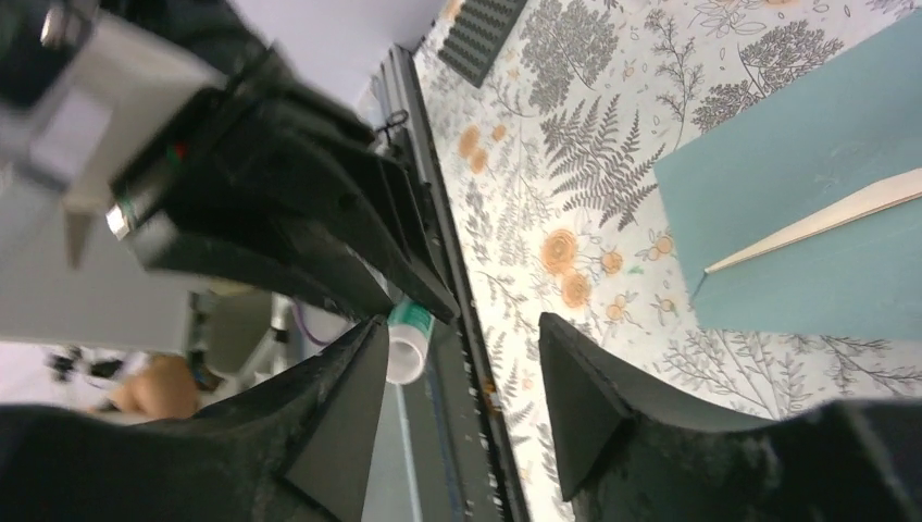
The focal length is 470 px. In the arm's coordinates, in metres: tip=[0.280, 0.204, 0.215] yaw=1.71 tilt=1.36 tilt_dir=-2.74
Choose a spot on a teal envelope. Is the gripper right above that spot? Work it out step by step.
Teal envelope: pixel (827, 138)
Spot straight below the gripper: (746, 377)
Gap right in the picture ≈ 0.070 m
Gap up in the picture ≈ 0.124 m
Picture right, in the arm's axes = (cos(yaw), sin(yaw)) = (cos(1.71), sin(1.71)) = (-0.139, 0.990)
Picture up, in the arm's axes = (-sin(yaw), cos(yaw)) = (-0.990, -0.139)
Move = gap right × picture right + gap up × picture up = 0.070 × (-0.139, 0.990) + 0.124 × (-0.990, -0.139) = (-0.132, 0.052) m
Goal = tip + move = (0.280, 0.204) + (-0.132, 0.052) = (0.148, 0.256) m
Length of the move = √((-0.132)² + 0.052²) = 0.142 m
Lined up (within 0.02 m)? 0.142 ≥ 0.02, so no
